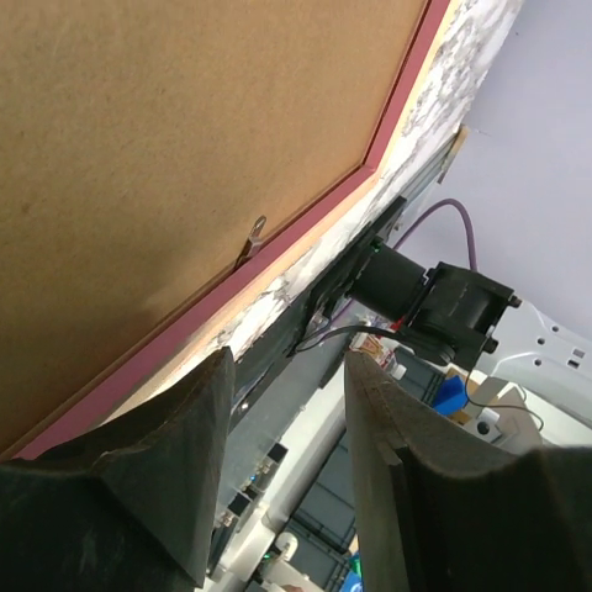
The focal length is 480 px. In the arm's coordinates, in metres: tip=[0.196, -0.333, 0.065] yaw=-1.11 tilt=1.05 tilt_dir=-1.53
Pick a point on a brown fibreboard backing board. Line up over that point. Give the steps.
Brown fibreboard backing board: at (105, 144)
Going straight down, the gripper lands at: (219, 317)
Error right in the picture ≈ 0.001 m
Error up in the picture ≈ 0.085 m
Picture right, in the arm's axes = (cos(yaw), sin(yaw)) = (cos(-1.11), sin(-1.11)) = (0.445, -0.896)
Picture up, in the arm's axes = (-sin(yaw), cos(yaw)) = (0.896, 0.445)
Move = error right × picture right + error up × picture up = 0.001 × (0.445, -0.896) + 0.085 × (0.896, 0.445) = (0.077, 0.037) m
Target = tip + move = (0.196, -0.333) + (0.077, 0.037) = (0.273, -0.296) m
Distance to move = √(0.077² + 0.037²) = 0.085 m
Lined up before the move (within 0.02 m)? 0.085 ≥ 0.02, so no
